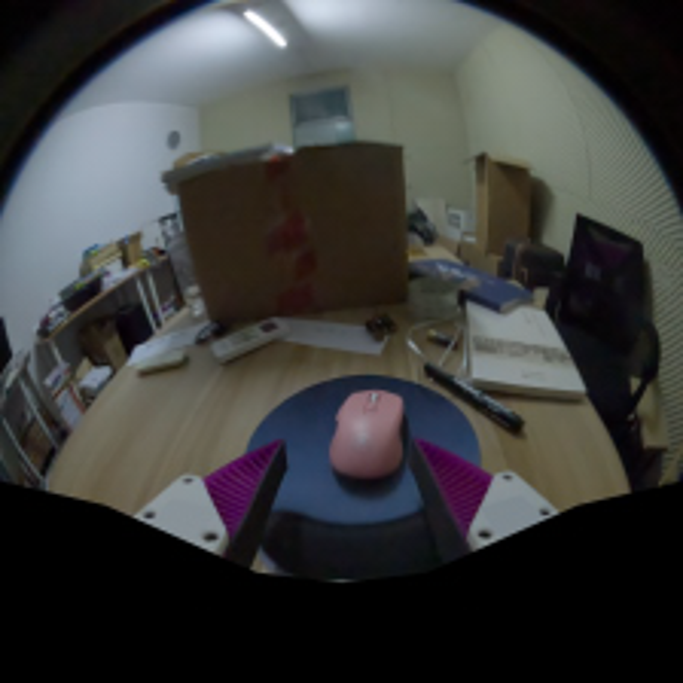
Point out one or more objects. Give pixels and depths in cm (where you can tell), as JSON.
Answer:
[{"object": "dark screen", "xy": [602, 291]}, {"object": "round dark blue mouse mat", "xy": [318, 525], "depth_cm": 16.8}, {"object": "pink mouse", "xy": [367, 437], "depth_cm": 20.7}, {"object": "wooden table", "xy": [184, 413], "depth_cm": 30.1}, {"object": "large cardboard box", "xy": [291, 230], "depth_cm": 43.0}, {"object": "white keyboard", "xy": [285, 336], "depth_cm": 44.8}]

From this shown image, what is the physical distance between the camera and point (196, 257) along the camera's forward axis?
0.440 meters

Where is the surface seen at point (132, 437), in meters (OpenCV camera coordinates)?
(-0.286, 0.132, 0.257)

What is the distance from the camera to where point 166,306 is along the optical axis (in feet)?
7.540

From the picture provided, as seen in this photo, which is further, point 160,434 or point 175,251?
point 175,251

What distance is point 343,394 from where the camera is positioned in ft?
0.999

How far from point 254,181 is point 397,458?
1.492ft

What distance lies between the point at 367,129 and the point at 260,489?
3.950 meters

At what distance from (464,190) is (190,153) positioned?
12.411ft

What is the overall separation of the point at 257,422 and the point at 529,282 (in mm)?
1723

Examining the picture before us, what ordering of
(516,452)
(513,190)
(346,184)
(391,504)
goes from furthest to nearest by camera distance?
(513,190) > (346,184) > (516,452) > (391,504)

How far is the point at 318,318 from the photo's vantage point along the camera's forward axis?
495 mm

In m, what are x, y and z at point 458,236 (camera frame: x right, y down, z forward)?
(1.214, -1.085, 2.431)

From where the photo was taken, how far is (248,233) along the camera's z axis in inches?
16.74

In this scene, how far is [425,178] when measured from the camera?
9.770 feet

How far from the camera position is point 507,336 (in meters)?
0.350

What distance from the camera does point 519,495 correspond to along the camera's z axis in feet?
0.236

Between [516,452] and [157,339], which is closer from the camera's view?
[516,452]
